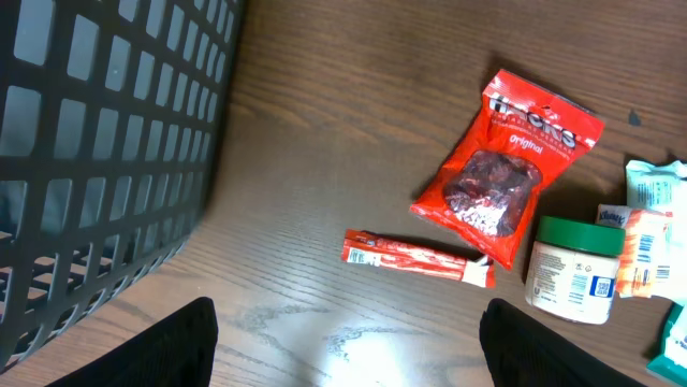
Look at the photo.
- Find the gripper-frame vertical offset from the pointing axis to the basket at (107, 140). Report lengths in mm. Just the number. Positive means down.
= -18
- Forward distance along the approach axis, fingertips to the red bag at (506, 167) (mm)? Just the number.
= 228
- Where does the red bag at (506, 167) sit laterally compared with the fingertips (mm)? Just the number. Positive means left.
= -147
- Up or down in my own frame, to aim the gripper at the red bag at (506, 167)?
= down
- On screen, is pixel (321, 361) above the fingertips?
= no
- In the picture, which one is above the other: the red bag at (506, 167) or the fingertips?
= the red bag at (506, 167)
